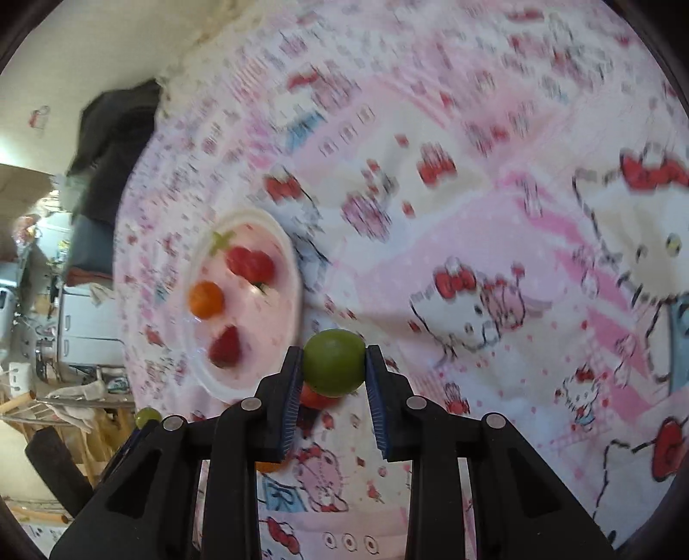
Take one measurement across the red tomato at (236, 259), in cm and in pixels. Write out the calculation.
Physical size ≈ 2.7 cm
Opposite edges: (233, 272), (240, 246)
Apparent size = √((240 - 233)² + (272 - 246)²) = 27 px
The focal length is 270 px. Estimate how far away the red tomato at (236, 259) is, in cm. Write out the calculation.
Distance from the camera = focal length × physical size / apparent size = 270 × 2.7 / 27 = 27.0 cm
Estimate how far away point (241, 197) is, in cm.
27.1
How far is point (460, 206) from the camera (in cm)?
14.7
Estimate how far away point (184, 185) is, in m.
0.39
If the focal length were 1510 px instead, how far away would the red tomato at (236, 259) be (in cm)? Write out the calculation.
Distance from the camera = focal length × physical size / apparent size = 1510 × 2.7 / 27 = 151.0 cm
